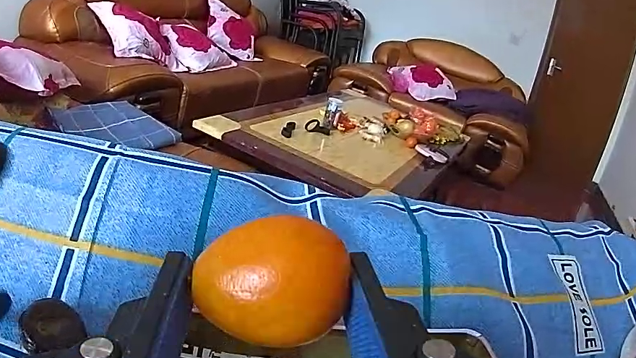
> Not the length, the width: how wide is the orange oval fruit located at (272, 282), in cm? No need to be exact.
I'd put it at 4 cm.
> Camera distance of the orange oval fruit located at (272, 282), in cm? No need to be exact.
Close to 10 cm.
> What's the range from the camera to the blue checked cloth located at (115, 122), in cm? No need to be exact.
The depth is 135 cm.
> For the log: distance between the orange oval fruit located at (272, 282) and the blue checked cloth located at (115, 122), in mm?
Just about 1343 mm.
